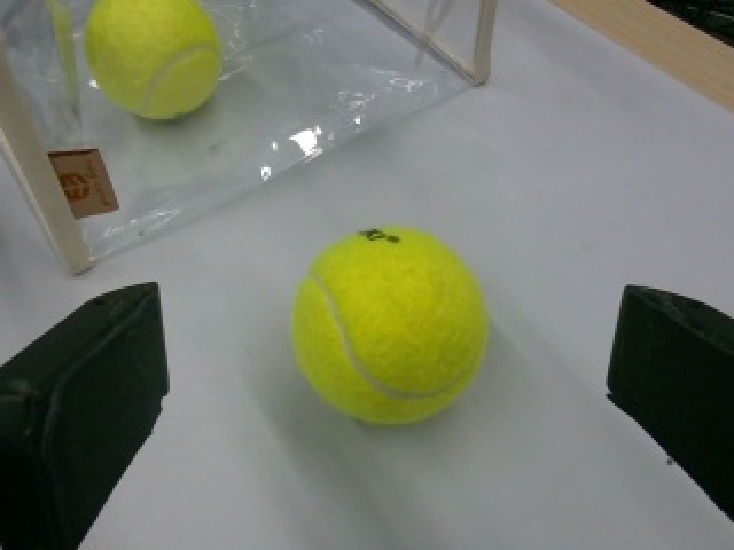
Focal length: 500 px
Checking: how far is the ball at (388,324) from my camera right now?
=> 14.2 centimeters
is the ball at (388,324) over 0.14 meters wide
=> no
